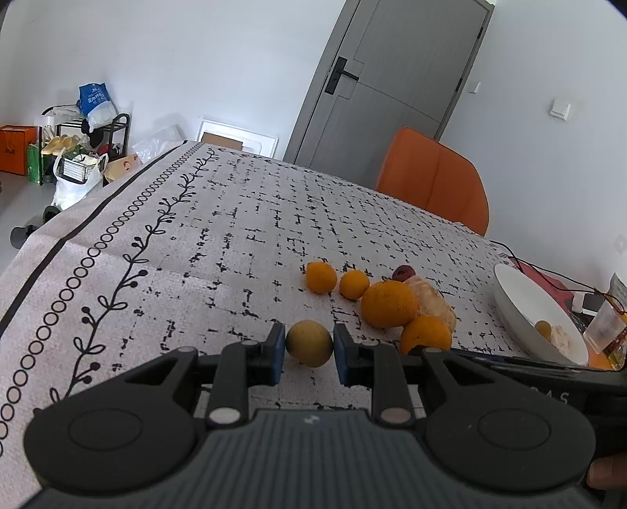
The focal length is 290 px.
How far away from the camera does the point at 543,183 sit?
2.908ft

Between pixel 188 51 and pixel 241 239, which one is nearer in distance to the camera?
pixel 241 239

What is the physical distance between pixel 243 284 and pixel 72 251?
5.31 inches

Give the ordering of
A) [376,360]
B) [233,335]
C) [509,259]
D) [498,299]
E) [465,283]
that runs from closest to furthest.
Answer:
[376,360]
[233,335]
[498,299]
[465,283]
[509,259]

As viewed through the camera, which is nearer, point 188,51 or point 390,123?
point 188,51

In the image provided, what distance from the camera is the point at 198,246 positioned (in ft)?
0.722

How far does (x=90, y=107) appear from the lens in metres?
1.094

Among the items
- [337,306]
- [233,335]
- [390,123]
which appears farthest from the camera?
[390,123]

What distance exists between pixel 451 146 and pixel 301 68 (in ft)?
3.269

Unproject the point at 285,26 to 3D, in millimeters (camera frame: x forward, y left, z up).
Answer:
(1207, 141, 1288)

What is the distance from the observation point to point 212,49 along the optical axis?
48.62 inches

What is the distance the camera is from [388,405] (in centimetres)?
6.4

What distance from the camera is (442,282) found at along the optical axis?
1.069 ft

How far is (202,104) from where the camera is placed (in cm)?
141.8

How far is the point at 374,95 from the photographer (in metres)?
1.483

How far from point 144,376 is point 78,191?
1593 mm

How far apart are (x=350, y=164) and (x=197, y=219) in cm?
161.5

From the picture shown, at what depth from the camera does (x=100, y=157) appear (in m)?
1.134

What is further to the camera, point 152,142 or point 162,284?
point 152,142

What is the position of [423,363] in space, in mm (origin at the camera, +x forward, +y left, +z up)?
(91, -39, -35)

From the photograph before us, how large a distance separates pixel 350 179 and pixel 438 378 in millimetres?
1808

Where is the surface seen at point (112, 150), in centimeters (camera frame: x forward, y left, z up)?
(132.5, 116.0, 64.9)

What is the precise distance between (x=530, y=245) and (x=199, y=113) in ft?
5.910
